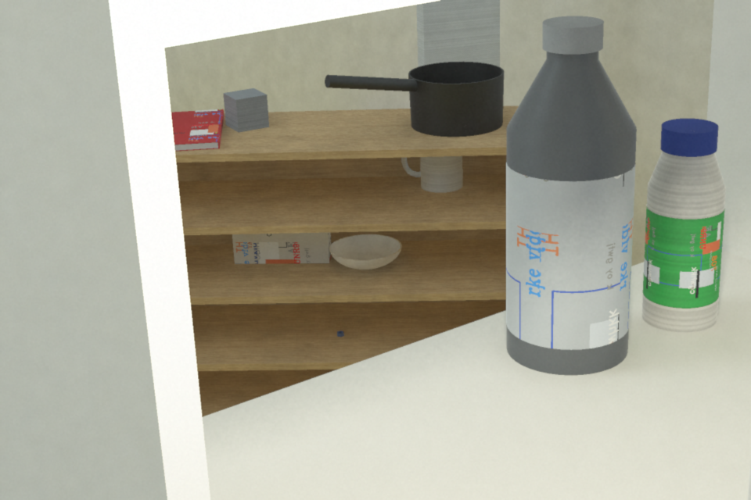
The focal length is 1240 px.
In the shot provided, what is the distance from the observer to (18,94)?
0.977 ft

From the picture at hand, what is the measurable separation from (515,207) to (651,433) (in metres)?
0.13

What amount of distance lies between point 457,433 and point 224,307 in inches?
76.21

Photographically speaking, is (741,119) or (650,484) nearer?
(650,484)

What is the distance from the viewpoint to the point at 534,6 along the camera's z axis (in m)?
3.30

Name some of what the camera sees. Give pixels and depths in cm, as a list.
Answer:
- bottle [569, 210]: 61.6 cm

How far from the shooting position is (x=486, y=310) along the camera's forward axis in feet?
8.00

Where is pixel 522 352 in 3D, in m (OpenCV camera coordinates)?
(0.078, 0.055, 0.660)

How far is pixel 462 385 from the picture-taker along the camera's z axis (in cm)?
64.4

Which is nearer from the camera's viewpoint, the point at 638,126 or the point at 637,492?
the point at 637,492

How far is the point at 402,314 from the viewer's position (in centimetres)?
243.8

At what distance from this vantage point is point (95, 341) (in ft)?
0.97

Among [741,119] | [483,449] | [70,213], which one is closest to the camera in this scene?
[70,213]

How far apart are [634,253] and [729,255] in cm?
253.0

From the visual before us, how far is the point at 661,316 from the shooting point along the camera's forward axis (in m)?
0.69

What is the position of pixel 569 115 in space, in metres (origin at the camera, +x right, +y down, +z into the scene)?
(0.095, -0.066, 0.607)

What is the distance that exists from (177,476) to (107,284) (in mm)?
46

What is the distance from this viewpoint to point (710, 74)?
2.549ft
